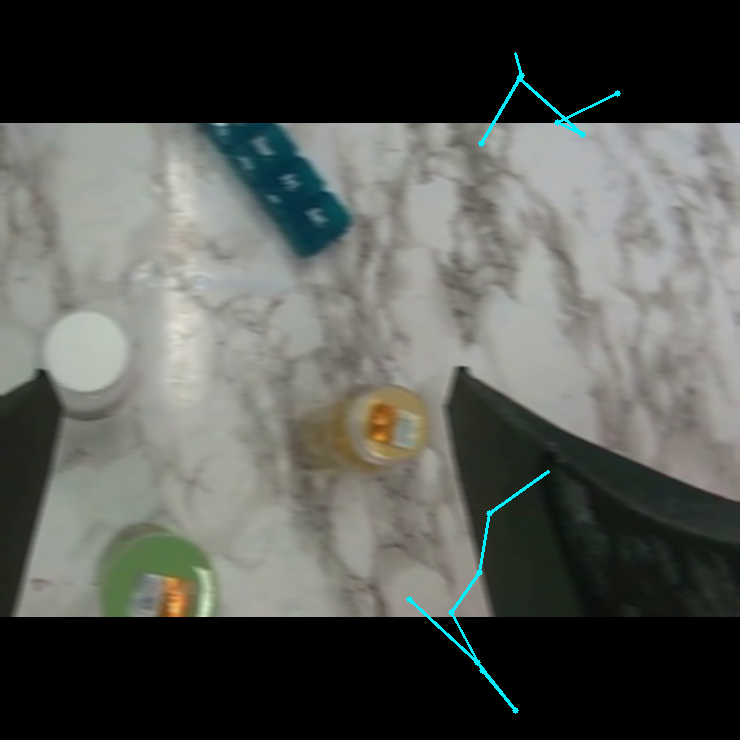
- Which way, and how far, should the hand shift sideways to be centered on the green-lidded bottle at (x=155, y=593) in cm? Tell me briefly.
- About 4.5 centimeters to the left, I think.
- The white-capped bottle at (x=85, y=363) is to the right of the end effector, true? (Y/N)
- N
